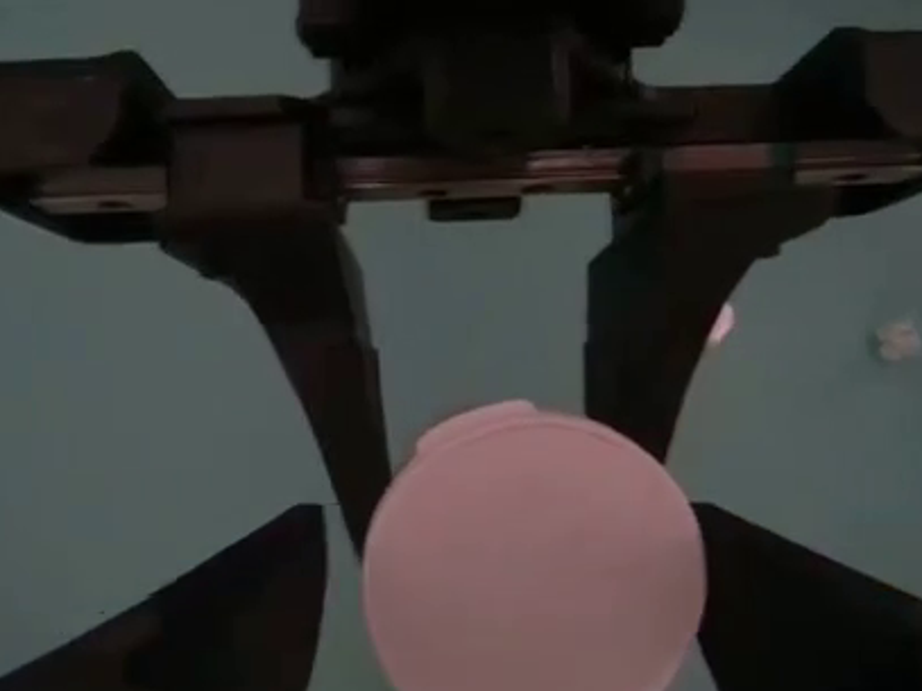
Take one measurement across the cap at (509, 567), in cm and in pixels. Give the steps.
True size ≈ 4.7 cm
Edge pixels: (386, 492), (675, 669)
Apparent size = √((675 − 386)² + (669 − 492)²) = 339 px
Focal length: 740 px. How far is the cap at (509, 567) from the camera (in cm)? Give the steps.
Distance = focal length × true size / apparent size = 740 × 4.7 / 339 = 10.3 cm
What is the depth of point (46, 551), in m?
0.292
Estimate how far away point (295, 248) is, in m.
0.120
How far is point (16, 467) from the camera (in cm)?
29.9
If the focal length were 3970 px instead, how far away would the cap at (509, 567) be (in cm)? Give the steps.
Distance = focal length × true size / apparent size = 3970 × 4.7 / 339 = 55.0 cm
